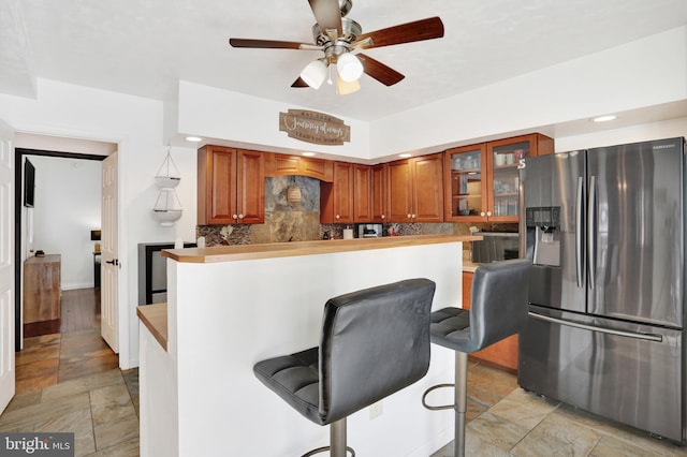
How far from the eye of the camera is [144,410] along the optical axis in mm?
1903

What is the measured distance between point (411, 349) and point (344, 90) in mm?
1618

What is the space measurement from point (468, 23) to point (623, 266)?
1907 mm

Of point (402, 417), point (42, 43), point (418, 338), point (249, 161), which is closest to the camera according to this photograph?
point (418, 338)

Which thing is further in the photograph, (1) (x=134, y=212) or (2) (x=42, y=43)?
(1) (x=134, y=212)

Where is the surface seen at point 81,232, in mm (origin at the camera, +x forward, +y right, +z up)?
(7250, -5419, -78)

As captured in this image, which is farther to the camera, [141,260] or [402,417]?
[141,260]

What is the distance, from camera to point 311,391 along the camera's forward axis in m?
1.14

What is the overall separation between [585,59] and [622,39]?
0.86ft

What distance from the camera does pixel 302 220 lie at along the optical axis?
469 cm

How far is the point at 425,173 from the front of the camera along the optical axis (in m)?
4.21

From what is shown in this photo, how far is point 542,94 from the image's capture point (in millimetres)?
2922

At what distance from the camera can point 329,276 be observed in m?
1.71

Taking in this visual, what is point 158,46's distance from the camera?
2.47 m

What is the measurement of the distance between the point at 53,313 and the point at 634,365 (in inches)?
264

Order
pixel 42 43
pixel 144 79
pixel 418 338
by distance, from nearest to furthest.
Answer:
pixel 418 338
pixel 42 43
pixel 144 79

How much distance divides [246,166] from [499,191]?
8.72ft

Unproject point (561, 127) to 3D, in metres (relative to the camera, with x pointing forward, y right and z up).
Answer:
(2.98, 1.85, 0.86)

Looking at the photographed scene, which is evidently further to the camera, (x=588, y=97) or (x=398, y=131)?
(x=398, y=131)

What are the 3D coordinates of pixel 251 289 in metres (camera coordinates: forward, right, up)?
(1.45, -0.38, -0.25)

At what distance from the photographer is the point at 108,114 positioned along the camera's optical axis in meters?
3.33

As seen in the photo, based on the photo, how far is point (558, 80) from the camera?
9.25 feet

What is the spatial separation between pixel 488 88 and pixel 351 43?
191 cm
